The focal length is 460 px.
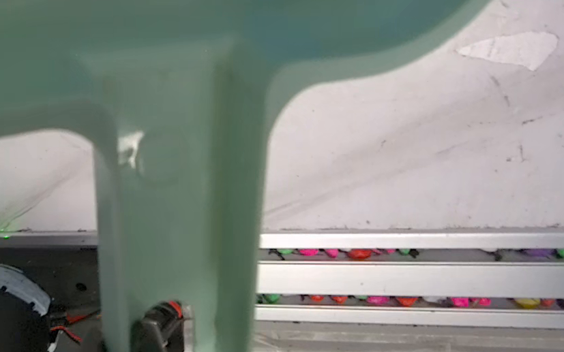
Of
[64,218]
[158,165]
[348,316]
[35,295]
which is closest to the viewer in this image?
[158,165]

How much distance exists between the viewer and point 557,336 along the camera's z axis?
0.292 m

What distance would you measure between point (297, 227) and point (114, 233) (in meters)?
0.160

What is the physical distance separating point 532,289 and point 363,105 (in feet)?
0.425

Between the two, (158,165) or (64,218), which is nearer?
(158,165)

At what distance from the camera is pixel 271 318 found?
0.891ft

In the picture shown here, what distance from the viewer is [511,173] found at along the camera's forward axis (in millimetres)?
226

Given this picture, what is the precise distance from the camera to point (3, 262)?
7.65 inches

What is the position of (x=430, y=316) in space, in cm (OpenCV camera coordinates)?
(6.6, 6.2, 28.0)

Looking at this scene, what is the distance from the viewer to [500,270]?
0.866ft

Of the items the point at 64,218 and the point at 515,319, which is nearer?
the point at 64,218

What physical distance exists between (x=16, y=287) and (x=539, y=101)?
21.9cm

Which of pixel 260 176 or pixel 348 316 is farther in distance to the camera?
pixel 348 316

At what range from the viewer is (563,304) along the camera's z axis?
0.963 ft

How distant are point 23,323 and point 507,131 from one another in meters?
0.209

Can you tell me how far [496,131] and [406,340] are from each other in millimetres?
119

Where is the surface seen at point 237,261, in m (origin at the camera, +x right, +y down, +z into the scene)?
(-0.008, 0.014, 0.085)

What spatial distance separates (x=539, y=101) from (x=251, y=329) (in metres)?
0.161

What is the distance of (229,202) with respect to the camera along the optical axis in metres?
0.081

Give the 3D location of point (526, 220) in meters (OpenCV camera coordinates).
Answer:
(0.095, 0.014, 0.242)

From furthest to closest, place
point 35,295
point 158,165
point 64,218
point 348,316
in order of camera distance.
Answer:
point 348,316 > point 64,218 > point 35,295 > point 158,165

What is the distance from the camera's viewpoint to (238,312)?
0.294ft

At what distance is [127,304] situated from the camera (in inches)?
3.23
